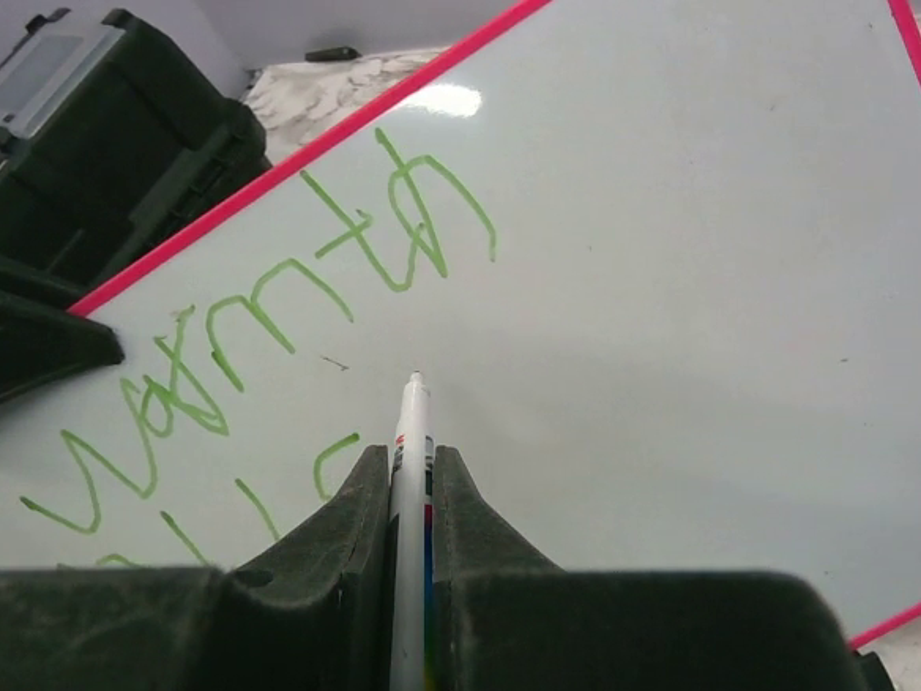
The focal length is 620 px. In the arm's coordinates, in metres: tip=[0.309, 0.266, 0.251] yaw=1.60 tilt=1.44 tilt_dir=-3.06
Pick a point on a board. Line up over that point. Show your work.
Board: pixel (639, 227)
Where the gripper would land: (417, 464)
Gap right in the picture ≈ 0.063 m
Gap up in the picture ≈ 0.099 m
Picture right, in the arm's axes = (cos(yaw), sin(yaw)) = (cos(1.60), sin(1.60)) = (-0.029, 1.000)
Picture up, in the arm's axes = (-sin(yaw), cos(yaw)) = (-1.000, -0.029)
Move = gap right × picture right + gap up × picture up = 0.063 × (-0.029, 1.000) + 0.099 × (-1.000, -0.029) = (-0.101, 0.060) m
Goal = tip + move = (0.309, 0.266) + (-0.101, 0.060) = (0.208, 0.326) m
Length of the move = √((-0.101)² + 0.060²) = 0.117 m
Lined up to begin with (within 0.02 m)? 0.117 ≥ 0.02, so no
